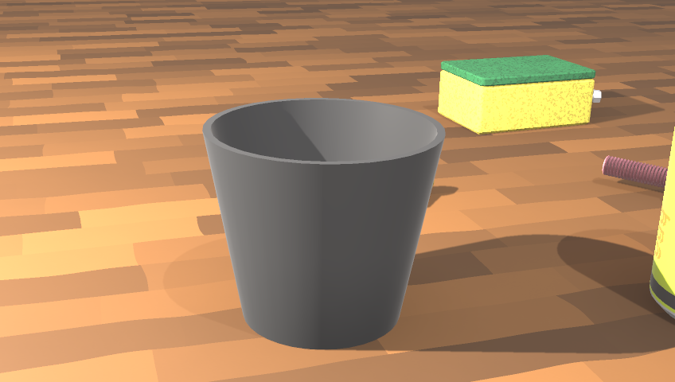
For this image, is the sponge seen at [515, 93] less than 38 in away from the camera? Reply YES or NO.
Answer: YES
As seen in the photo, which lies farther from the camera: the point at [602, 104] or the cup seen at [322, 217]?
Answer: The point at [602, 104]
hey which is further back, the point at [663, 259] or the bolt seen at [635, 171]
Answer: The bolt seen at [635, 171]
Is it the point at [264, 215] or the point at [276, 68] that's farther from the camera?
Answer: The point at [276, 68]
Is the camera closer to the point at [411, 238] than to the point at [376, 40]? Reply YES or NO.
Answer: YES
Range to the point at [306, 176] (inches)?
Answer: Roughly 11.1 in
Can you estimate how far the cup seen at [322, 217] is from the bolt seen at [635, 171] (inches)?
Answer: Roughly 10.4 in
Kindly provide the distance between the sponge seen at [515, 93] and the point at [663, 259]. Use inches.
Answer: Roughly 10.5 in
